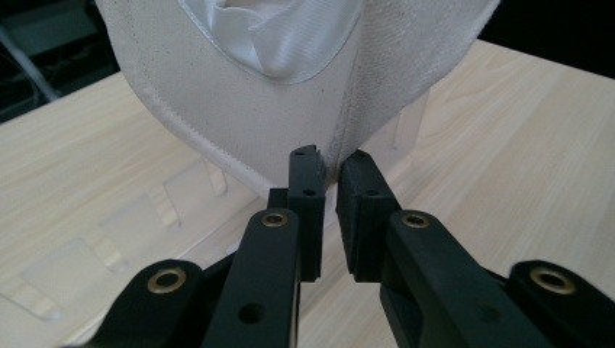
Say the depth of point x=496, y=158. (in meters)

~0.270 meters.

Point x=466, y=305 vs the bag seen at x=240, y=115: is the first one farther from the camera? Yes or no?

No.

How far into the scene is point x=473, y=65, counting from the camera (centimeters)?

~36.2 centimeters.

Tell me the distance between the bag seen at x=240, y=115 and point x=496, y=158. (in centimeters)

~22.5 centimeters.

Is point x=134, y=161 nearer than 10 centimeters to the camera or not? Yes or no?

No.

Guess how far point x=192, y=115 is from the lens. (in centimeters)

~16.2 centimeters.

